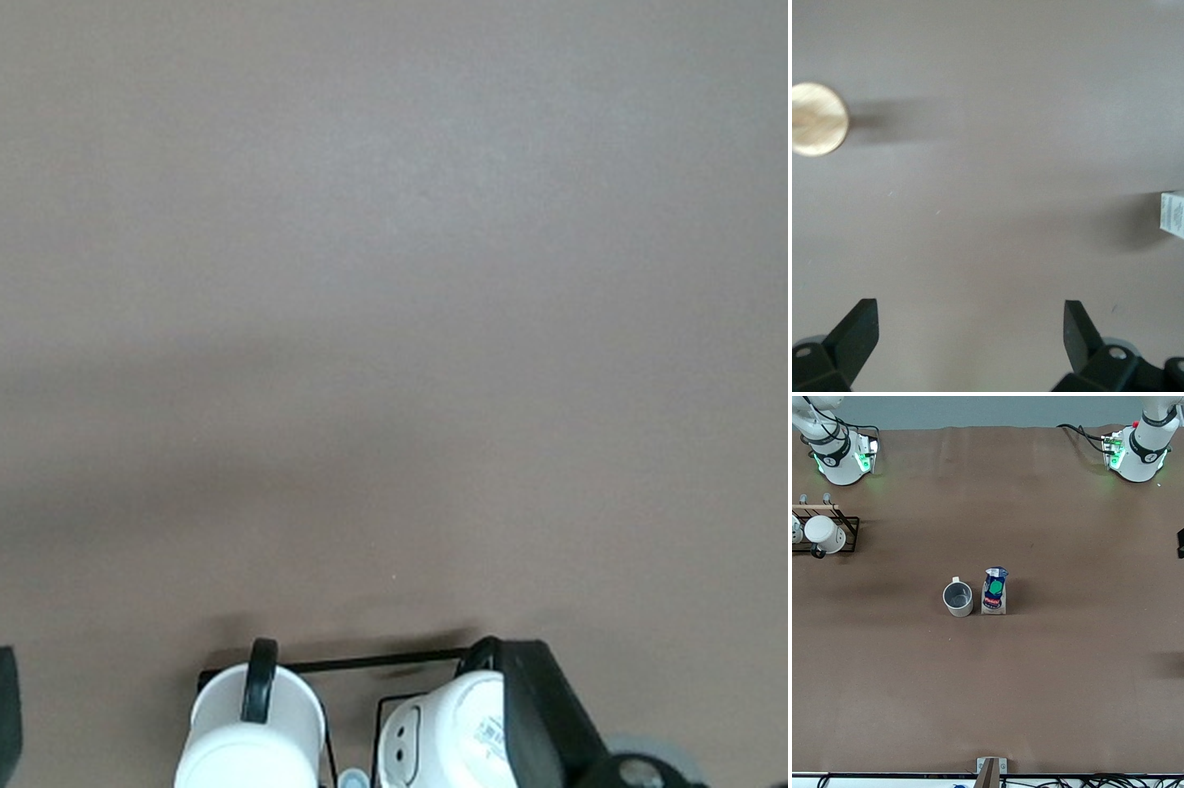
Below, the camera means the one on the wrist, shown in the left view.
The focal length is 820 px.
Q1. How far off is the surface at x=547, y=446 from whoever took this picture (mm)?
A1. 626 mm.

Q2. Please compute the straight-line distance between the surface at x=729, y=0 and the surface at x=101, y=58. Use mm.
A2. 436 mm.

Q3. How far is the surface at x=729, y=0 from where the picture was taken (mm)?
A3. 573 mm.

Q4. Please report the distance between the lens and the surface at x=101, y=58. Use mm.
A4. 543 mm.

